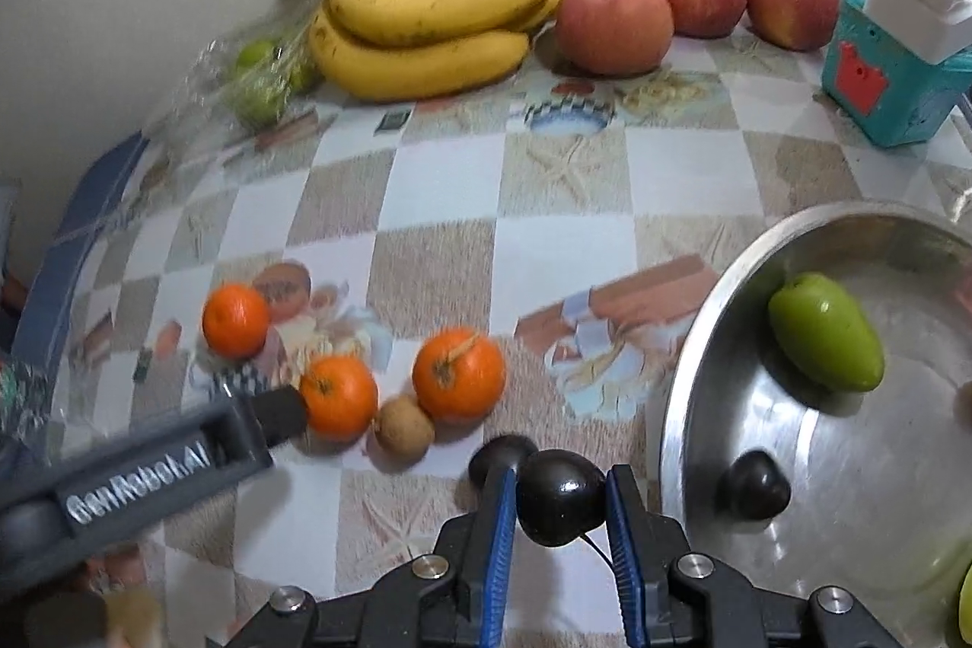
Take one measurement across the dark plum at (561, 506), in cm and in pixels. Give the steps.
Physical size ≈ 2.7 cm
Edges: (561, 449), (561, 546)
Size in the image = 546 − 449 = 97 px
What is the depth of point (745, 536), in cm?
16.3
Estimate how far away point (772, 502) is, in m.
0.15
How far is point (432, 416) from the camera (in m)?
0.18
